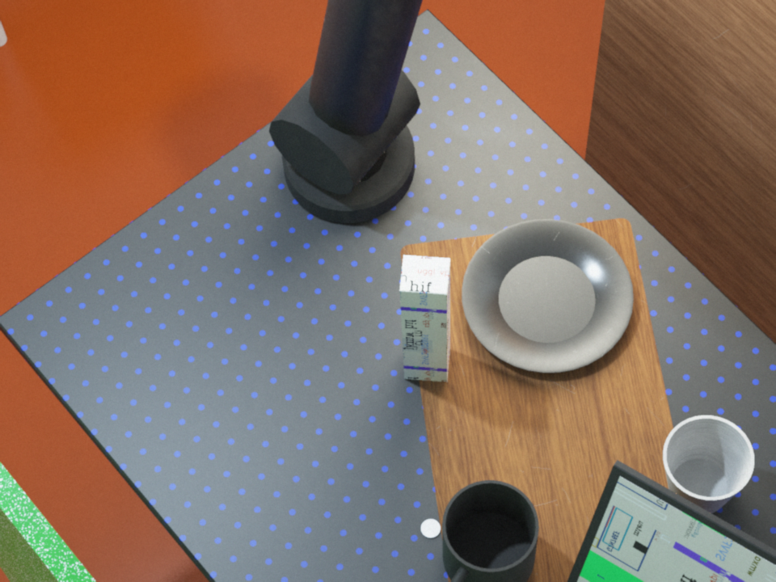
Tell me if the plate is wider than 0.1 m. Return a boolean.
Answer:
true
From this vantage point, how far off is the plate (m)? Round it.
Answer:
2.0
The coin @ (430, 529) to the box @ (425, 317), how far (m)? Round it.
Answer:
0.2
